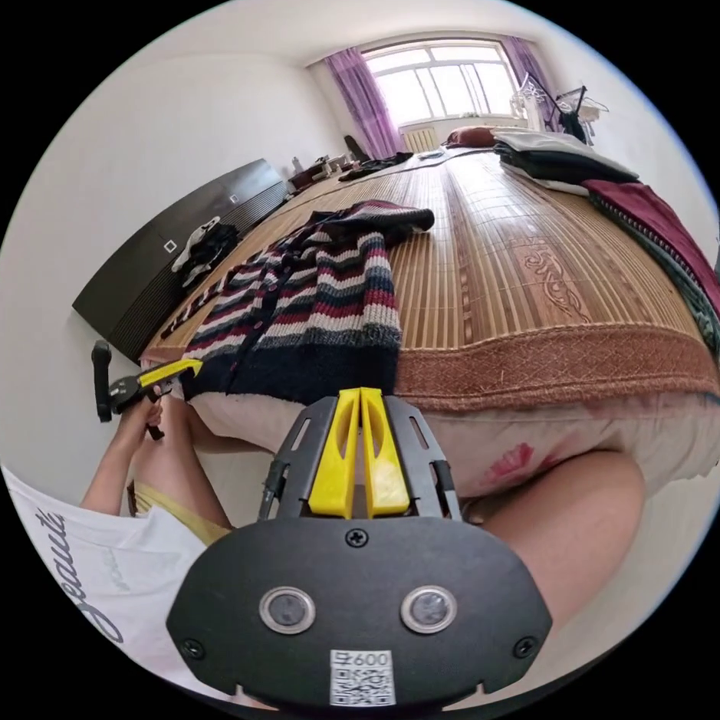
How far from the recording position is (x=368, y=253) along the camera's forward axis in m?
0.338

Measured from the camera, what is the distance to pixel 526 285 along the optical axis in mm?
178

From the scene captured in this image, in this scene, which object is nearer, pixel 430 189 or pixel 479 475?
pixel 479 475

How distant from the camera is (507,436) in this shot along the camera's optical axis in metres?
0.146

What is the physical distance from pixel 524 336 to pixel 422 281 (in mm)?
166

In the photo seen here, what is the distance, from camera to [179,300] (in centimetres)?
117.9

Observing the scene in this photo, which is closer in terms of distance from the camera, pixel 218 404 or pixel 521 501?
pixel 521 501

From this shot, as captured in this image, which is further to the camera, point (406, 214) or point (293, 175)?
point (293, 175)

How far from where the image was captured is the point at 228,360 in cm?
34.5

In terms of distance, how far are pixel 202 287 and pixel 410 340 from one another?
113.3cm

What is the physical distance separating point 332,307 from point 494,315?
21.6cm

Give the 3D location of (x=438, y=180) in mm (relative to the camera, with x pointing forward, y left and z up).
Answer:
(561, -269, 618)

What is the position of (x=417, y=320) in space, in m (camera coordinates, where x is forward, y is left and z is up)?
(0.247, -0.068, 0.047)

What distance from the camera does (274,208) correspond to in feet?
6.230

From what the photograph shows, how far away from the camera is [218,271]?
0.926 meters

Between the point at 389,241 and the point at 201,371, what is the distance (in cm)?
45.8

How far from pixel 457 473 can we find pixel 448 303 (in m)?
0.192

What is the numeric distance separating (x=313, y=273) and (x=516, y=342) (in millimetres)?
368

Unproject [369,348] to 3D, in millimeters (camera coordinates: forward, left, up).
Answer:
(241, -10, 13)

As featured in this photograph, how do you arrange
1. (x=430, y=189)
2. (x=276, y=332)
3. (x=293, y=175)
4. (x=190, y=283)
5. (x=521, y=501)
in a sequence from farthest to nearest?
(x=293, y=175) → (x=190, y=283) → (x=430, y=189) → (x=276, y=332) → (x=521, y=501)

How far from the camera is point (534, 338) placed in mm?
147

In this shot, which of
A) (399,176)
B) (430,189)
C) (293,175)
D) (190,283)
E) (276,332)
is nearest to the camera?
(276,332)

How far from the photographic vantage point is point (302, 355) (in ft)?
0.914
